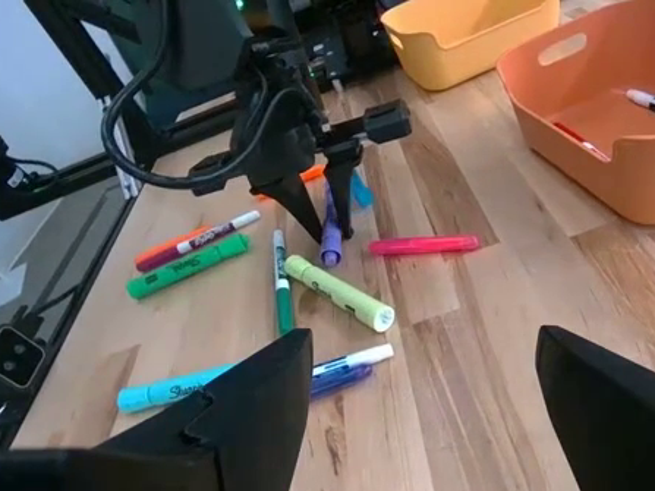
Query: Cropping slivers off the image's upper edge, which object is lost sooner, the light green marker at x=374, y=314 or the purple marker at x=328, y=232?
Result: The purple marker.
Query: In image coordinates where y increases downward, which object has the smaller y value: the purple marker at x=328, y=232 or the light green marker at x=374, y=314?
Result: The purple marker.
